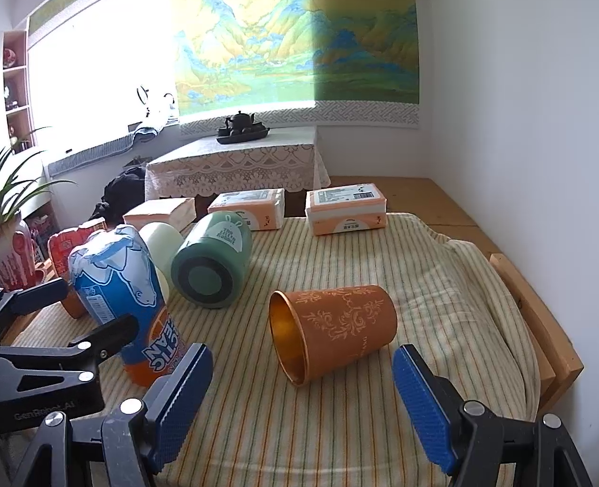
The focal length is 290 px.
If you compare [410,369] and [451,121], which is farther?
[451,121]

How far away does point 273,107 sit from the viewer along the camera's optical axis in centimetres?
164.0

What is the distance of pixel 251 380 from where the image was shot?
222 millimetres

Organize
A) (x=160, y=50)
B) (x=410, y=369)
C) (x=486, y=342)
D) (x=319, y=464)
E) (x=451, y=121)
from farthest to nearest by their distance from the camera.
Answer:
(x=160, y=50) > (x=451, y=121) > (x=486, y=342) > (x=319, y=464) > (x=410, y=369)

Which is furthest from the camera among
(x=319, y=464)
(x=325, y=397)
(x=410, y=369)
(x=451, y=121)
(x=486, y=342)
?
(x=451, y=121)

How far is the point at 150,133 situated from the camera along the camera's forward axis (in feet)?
5.44

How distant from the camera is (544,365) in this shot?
8.25 inches

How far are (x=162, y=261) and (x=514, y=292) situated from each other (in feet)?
1.50

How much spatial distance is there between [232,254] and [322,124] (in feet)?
5.21

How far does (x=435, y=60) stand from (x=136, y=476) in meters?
1.96

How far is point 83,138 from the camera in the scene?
2.25m

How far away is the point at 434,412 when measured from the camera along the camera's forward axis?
0.07 m

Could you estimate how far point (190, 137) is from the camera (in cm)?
171.8

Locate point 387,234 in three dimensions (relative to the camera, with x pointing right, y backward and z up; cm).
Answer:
(12.7, -41.1, 1.4)

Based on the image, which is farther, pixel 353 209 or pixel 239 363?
pixel 353 209

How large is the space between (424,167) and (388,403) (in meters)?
1.83

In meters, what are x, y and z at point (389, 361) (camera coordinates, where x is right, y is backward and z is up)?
(0.076, -0.224, -0.098)

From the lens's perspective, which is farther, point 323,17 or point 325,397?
point 323,17

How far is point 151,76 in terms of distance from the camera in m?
2.09

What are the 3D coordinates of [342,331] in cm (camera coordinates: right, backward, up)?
(3.0, -19.5, -6.1)

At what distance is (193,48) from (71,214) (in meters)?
1.73

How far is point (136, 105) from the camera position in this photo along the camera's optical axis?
2228 mm

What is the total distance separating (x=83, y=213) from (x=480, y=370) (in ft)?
8.92
